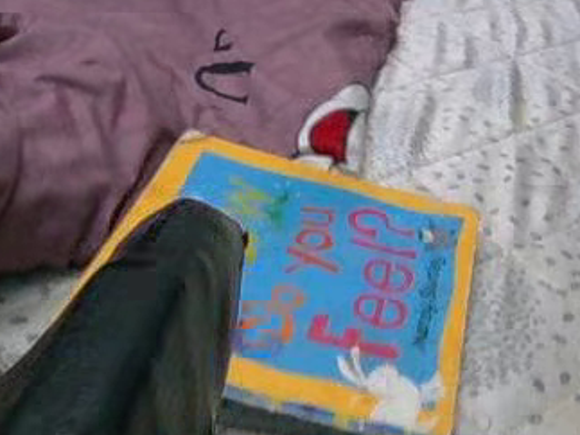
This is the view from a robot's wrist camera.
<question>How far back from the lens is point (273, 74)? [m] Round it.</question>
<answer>0.51 m</answer>
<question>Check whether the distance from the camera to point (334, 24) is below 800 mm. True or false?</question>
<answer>True</answer>
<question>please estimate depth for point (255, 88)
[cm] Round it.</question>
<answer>50 cm</answer>
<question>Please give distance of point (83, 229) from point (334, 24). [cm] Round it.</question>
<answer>27 cm</answer>
